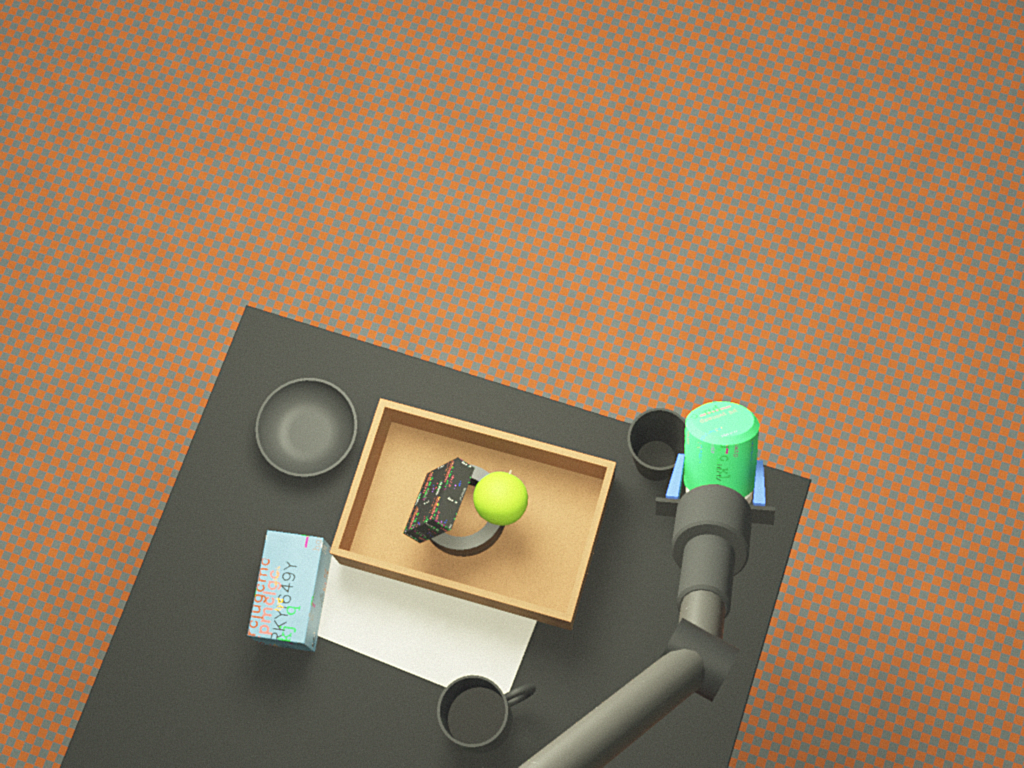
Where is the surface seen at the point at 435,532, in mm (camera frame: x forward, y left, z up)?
(1857, 90, -174)

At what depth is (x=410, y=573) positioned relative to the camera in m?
1.884

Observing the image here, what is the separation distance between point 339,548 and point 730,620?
48.3cm

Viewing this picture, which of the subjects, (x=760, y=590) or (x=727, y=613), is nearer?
(x=727, y=613)

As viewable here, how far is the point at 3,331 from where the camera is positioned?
2.734 m

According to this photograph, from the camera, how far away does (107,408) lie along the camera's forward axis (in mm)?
2684

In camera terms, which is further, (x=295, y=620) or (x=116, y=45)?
(x=116, y=45)

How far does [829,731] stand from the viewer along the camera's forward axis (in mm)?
2472

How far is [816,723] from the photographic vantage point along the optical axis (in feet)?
8.125

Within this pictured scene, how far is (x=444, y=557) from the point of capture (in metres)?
1.961

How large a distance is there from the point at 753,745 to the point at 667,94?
1133 mm

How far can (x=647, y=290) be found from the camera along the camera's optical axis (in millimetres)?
2699

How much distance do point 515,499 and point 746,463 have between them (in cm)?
35.4

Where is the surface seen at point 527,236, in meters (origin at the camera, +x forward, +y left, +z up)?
(2.738, -0.027, 0.255)

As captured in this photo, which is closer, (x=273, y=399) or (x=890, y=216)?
(x=273, y=399)

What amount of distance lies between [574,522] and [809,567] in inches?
28.26

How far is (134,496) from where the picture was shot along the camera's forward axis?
2636mm
